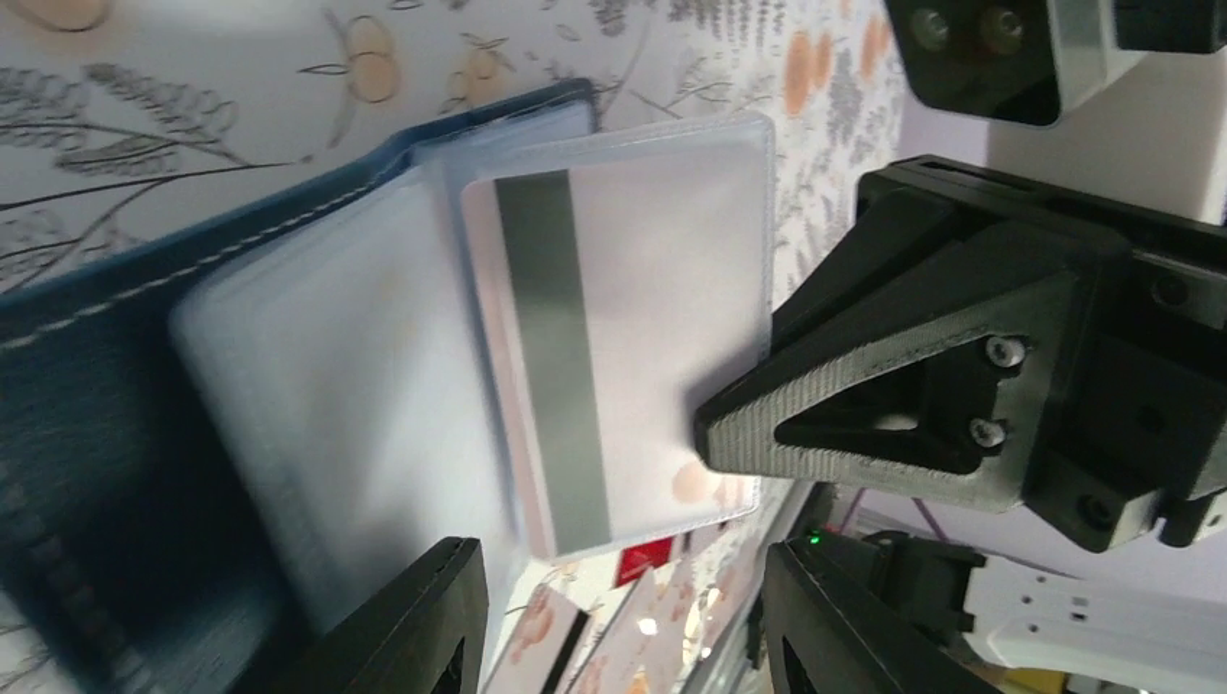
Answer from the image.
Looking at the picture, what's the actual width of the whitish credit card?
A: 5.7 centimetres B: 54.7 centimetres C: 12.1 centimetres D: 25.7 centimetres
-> A
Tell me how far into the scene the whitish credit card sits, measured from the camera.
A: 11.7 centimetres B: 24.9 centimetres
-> A
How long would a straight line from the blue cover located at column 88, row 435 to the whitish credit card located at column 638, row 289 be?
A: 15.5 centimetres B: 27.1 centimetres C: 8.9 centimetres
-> C
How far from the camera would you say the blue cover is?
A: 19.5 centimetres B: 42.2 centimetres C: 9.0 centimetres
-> C
